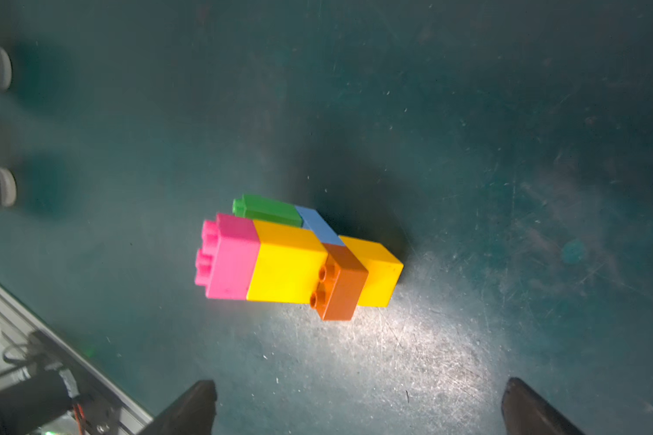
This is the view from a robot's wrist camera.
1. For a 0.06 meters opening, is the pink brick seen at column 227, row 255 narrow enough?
yes
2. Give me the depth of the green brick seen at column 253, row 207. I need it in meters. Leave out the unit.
0.185
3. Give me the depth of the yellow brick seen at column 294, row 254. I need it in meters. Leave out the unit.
0.158
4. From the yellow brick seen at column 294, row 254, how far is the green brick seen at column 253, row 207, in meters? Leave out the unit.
0.049
